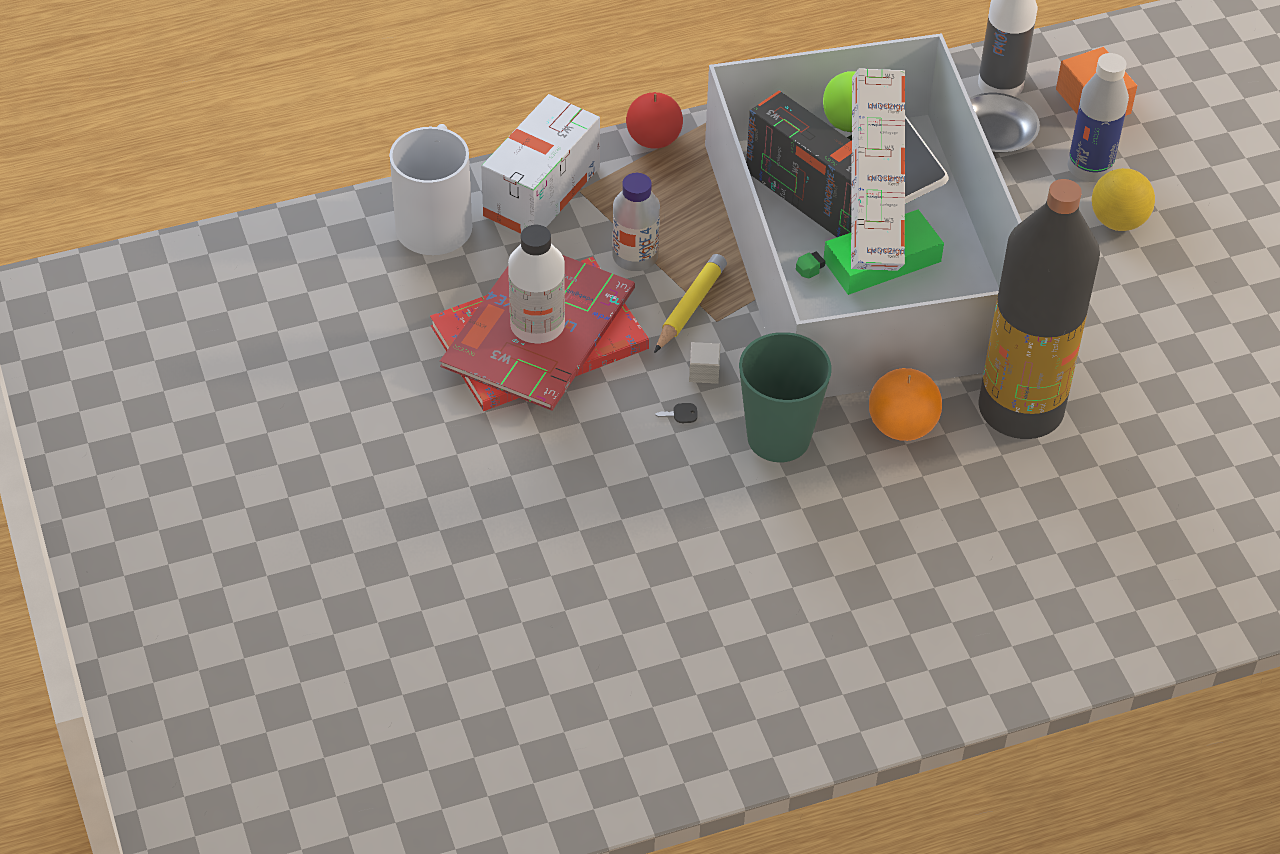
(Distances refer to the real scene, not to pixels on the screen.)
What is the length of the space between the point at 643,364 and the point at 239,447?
420 mm

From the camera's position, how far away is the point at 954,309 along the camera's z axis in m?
2.585

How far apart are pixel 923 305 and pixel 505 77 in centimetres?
181.6

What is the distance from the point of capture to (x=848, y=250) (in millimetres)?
2735

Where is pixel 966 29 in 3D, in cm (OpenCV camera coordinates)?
(54.7, -66.6, 434.9)

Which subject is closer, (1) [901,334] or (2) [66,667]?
(2) [66,667]

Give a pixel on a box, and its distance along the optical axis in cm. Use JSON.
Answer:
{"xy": [802, 161], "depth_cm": 275.6}

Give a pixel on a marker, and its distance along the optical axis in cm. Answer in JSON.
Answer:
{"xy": [691, 299], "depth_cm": 270.7}

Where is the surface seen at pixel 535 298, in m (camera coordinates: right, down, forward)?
(-0.105, -0.129, 2.603)

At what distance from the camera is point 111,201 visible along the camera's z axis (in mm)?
4061

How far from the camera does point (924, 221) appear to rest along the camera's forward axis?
2764 mm

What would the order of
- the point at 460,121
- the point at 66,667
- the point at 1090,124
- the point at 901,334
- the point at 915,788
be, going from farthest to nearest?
the point at 460,121 > the point at 915,788 > the point at 1090,124 > the point at 901,334 > the point at 66,667

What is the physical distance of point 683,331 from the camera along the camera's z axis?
2704mm

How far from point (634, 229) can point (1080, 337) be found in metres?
0.483

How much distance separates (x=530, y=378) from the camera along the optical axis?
2626mm

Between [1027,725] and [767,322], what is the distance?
531mm

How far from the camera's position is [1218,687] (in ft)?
11.536

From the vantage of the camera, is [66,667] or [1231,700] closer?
[66,667]

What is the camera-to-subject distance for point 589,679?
7.958 ft
